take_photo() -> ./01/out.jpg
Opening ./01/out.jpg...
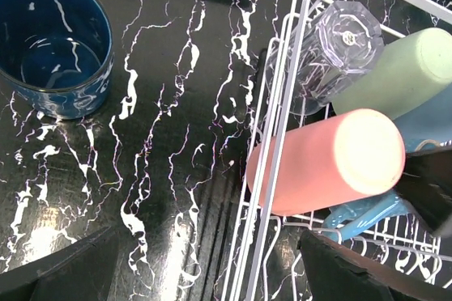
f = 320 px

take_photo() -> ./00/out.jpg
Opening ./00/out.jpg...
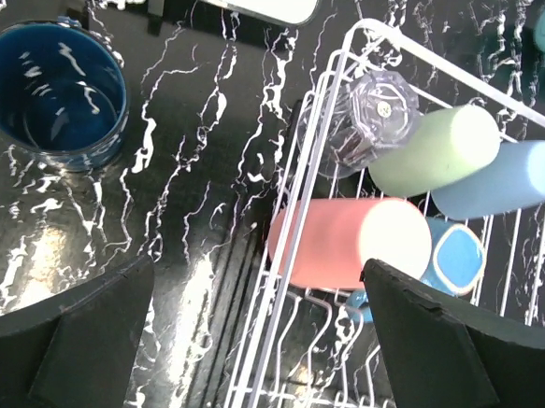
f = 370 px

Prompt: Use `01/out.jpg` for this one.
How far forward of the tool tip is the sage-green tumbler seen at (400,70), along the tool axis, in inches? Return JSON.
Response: {"answer_in": 7.4}

